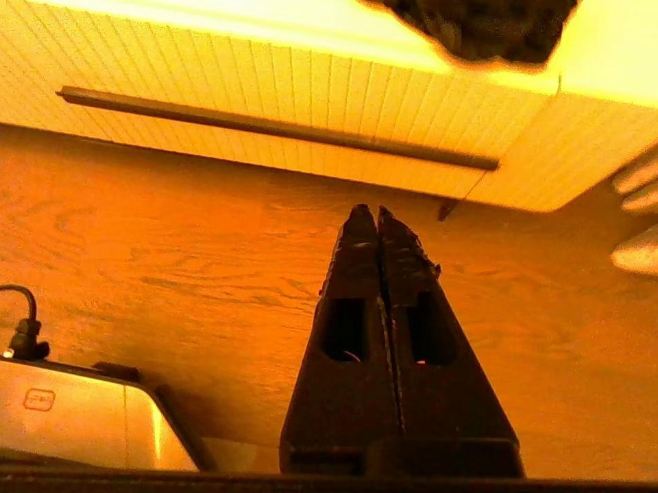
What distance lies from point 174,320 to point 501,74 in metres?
0.620

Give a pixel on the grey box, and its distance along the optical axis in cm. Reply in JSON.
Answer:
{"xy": [41, 400], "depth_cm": 49.8}

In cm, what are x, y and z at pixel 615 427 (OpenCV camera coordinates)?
(46.8, 29.6, 70.6)

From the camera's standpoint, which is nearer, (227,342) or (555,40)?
(555,40)

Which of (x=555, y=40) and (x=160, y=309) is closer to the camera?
(x=555, y=40)

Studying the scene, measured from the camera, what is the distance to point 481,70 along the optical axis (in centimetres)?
43.5

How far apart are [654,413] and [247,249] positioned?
745 millimetres

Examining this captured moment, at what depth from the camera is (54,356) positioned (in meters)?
0.721

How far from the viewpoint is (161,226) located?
80.2 centimetres

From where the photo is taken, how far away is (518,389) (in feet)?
2.380

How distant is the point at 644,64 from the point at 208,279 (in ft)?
2.221

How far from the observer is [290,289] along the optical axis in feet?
2.570

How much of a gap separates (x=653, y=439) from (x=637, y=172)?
454 millimetres

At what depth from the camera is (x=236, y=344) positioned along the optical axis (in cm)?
75.3

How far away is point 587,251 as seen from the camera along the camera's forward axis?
0.800m

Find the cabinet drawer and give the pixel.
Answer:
(277, 103)

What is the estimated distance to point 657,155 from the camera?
730mm

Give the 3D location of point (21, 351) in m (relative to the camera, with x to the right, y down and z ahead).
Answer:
(-0.380, 0.130, 0.544)
